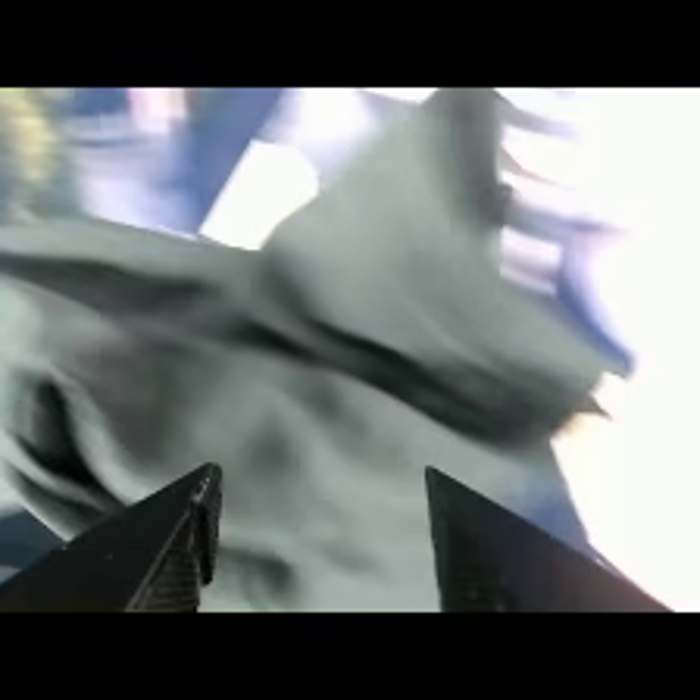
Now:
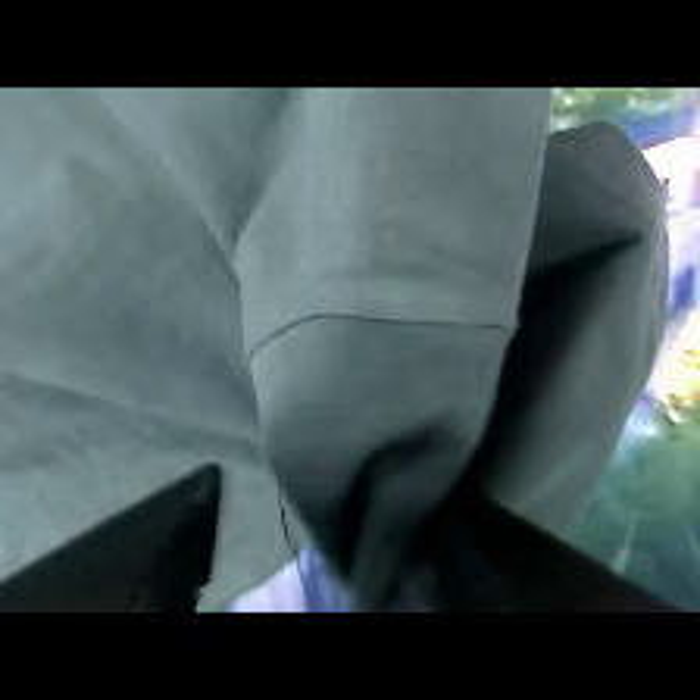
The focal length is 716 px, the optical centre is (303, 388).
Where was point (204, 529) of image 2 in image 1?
on the gripper
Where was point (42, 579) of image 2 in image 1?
on the gripper
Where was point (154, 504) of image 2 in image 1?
on the gripper
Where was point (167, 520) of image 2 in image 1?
on the gripper
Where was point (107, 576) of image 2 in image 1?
on the gripper
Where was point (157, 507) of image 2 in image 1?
on the gripper
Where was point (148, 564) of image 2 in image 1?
on the gripper
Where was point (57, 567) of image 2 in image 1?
on the gripper
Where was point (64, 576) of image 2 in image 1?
on the gripper
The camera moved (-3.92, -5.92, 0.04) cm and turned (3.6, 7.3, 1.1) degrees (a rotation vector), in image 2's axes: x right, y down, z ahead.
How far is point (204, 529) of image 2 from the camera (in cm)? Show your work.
In image 1: it moves with the camera, so can't triangulate
Depth: about 15.1 cm
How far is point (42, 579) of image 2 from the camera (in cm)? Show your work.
In image 1: it moves with the camera, so can't triangulate
Depth: about 10.7 cm
